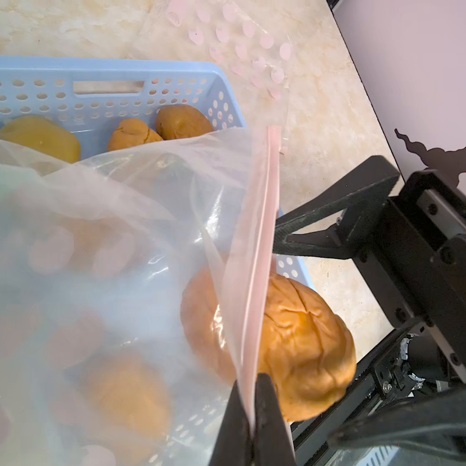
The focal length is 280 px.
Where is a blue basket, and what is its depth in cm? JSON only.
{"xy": [62, 69], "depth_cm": 23.7}
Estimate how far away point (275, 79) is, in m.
0.50
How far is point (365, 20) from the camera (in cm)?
72.1
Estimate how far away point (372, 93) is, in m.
0.74
